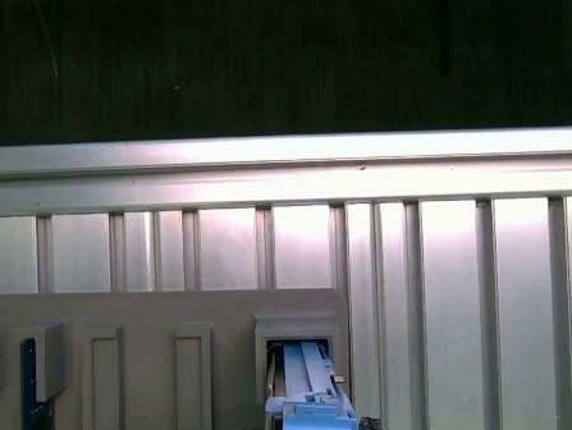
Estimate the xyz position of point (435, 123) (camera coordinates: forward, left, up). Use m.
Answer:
(1.109, -0.323, 0.197)

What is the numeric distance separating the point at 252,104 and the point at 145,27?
28.6 cm

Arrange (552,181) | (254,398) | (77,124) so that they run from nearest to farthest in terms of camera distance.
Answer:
(254,398) → (552,181) → (77,124)

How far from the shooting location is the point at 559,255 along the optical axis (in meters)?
0.277

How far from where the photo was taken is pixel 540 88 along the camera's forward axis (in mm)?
1124

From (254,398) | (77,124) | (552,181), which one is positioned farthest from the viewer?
(77,124)

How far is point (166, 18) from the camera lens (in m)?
1.103

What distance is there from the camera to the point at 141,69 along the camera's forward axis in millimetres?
1096

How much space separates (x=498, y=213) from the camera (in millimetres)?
276

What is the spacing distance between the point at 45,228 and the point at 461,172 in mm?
227

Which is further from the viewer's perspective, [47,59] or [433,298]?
[47,59]

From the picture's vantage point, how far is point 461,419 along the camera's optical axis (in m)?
0.270

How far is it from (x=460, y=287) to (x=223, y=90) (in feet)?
2.984

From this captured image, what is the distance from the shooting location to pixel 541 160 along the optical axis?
27.9 cm

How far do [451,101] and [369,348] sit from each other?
3.127ft

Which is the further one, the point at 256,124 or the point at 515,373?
the point at 256,124

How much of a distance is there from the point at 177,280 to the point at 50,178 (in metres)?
0.088

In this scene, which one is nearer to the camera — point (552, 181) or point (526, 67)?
point (552, 181)

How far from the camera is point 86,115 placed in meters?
1.089

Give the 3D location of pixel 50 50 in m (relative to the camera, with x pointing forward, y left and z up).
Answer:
(1.094, 0.510, 0.355)

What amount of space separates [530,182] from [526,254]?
3.9 centimetres

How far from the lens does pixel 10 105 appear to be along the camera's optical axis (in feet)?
3.565

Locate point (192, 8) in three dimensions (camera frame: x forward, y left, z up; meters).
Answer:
(1.105, 0.202, 0.446)
